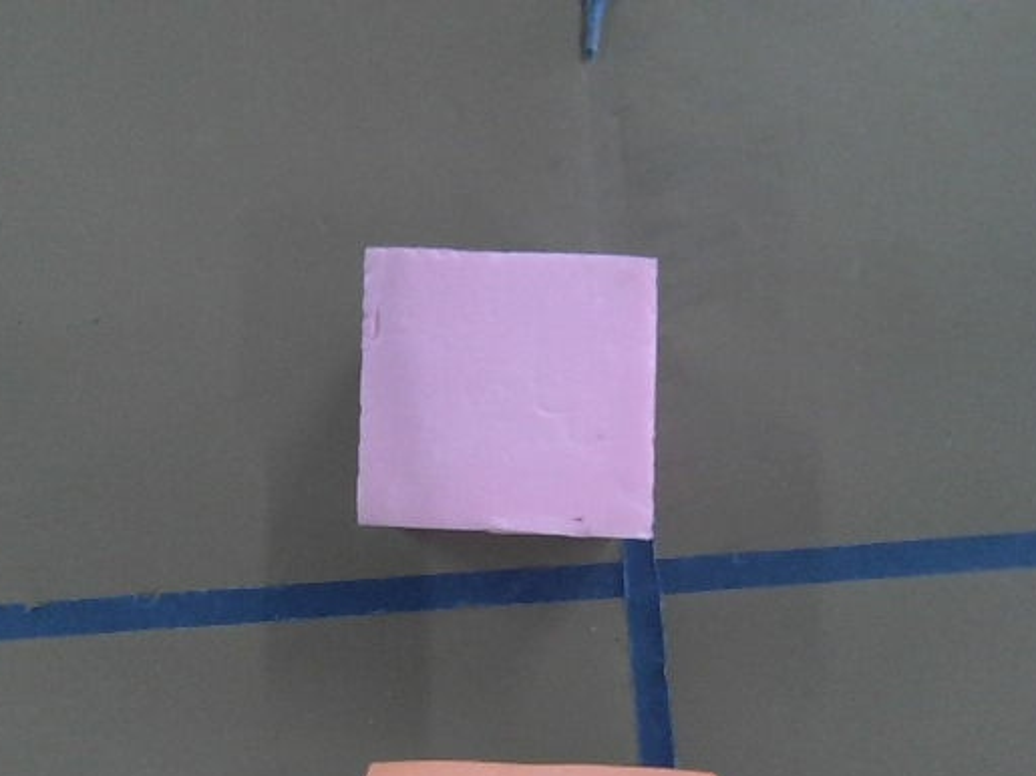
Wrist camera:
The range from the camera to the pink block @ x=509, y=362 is 19.5 centimeters.
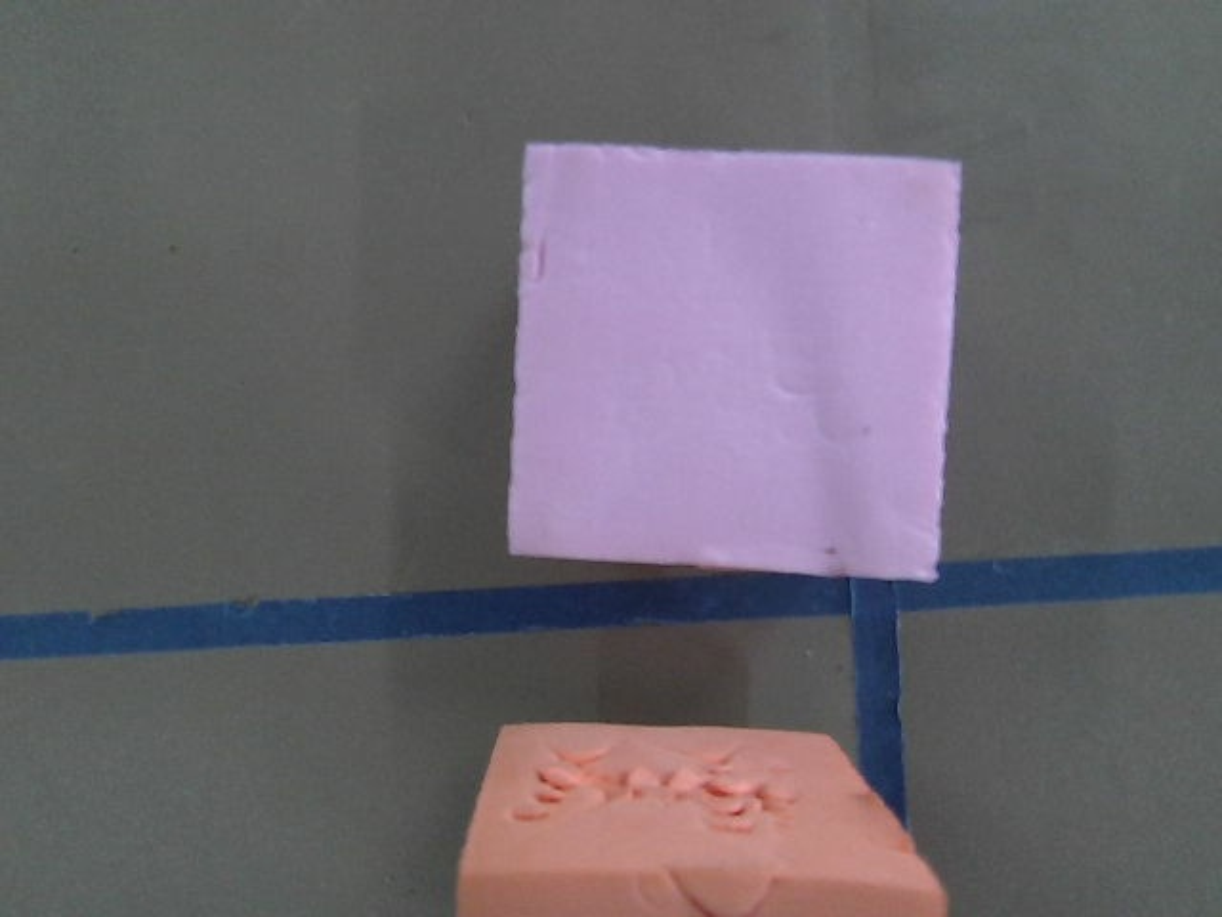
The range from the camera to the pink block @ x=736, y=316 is 12.5 centimeters.
